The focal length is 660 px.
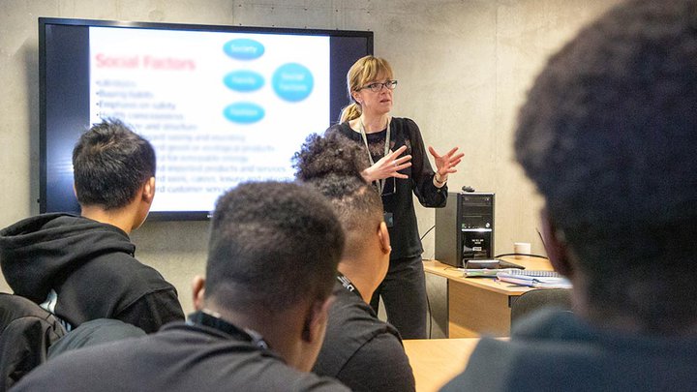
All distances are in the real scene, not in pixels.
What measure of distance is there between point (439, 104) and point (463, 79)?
24 centimetres

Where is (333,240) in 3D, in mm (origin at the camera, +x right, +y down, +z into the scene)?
(-23, 67, 999)

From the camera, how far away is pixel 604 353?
45 centimetres

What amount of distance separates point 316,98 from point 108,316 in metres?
2.67

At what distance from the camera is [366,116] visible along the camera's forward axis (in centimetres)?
316

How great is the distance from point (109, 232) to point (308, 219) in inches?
35.4

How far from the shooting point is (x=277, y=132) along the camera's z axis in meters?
4.01

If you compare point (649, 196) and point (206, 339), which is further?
point (206, 339)

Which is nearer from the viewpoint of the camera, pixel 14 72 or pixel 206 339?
pixel 206 339

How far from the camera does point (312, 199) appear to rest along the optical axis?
3.27 feet

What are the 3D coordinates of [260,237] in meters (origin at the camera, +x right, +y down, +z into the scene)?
(-0.12, 0.06, 0.93)

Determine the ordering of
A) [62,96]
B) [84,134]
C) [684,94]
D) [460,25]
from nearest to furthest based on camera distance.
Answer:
[684,94] → [84,134] → [62,96] → [460,25]

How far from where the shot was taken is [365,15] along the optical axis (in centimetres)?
432

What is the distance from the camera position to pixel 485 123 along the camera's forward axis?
15.0ft

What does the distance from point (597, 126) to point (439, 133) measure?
4.08 m

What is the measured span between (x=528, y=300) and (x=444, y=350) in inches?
12.8

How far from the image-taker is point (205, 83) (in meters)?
3.92

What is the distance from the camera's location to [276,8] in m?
4.16

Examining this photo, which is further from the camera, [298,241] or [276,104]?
[276,104]

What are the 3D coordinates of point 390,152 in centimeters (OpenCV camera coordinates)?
(20, -21, 312)

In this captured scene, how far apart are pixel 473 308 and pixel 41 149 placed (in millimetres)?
2569

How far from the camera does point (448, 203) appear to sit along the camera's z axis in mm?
3914

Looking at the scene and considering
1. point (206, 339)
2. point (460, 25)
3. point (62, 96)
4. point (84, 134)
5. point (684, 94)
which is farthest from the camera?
point (460, 25)
